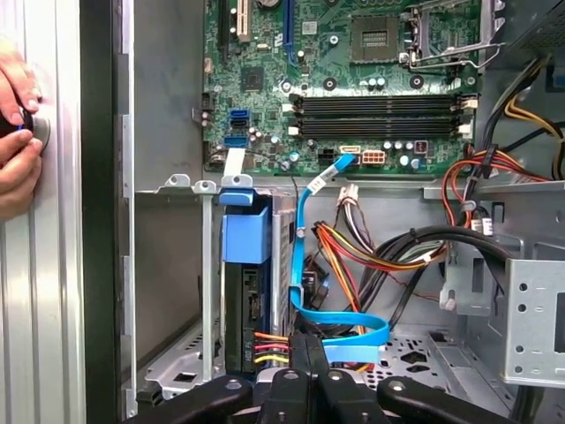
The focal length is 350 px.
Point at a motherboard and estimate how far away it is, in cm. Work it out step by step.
Location: (312, 81)
Edges: (204, 88), (477, 88)
Apparent size = 477 − 204 = 273 px
True size ≈ 24.2 cm
Distance = focal length × true size ÷ apparent size = 350 × 24.2 ÷ 273 = 31.0 cm
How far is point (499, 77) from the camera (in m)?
0.298
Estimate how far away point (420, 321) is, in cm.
32.4
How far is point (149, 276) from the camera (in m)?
0.248
